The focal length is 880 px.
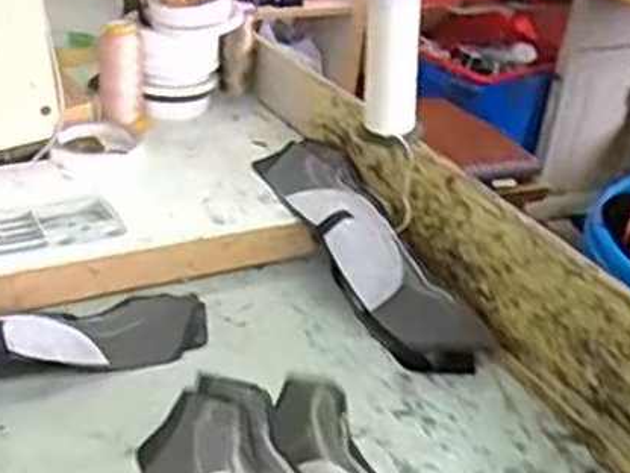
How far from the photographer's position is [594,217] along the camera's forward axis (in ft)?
4.131

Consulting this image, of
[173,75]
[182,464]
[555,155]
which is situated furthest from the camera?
[555,155]

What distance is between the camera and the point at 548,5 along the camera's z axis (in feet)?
7.116

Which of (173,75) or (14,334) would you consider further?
(173,75)

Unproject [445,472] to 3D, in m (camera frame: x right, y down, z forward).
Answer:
(0.085, 0.156, 0.614)

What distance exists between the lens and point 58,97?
0.808 meters

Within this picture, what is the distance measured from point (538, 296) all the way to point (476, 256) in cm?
8.1

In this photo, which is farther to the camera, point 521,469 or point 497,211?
point 497,211

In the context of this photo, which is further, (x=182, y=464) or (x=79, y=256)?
(x=79, y=256)

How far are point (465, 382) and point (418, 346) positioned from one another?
0.142ft

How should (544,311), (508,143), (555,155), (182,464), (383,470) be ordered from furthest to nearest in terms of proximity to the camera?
(555,155)
(508,143)
(544,311)
(383,470)
(182,464)

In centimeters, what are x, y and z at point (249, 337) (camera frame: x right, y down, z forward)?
(-5.4, 8.1, 71.8)

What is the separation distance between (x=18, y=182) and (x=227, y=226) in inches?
8.24

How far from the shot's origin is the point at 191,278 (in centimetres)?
76.0

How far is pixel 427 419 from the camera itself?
25.90 inches

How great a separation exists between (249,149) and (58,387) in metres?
0.373

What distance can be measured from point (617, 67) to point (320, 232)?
1588mm

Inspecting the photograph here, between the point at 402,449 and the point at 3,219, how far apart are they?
38.5 cm

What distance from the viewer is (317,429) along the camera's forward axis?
0.553m

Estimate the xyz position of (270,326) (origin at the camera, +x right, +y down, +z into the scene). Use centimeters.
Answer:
(-3.7, 7.3, 72.8)

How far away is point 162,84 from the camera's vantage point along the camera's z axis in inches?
37.42

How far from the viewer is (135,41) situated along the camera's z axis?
35.67 inches

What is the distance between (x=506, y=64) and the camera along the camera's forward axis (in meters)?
2.064
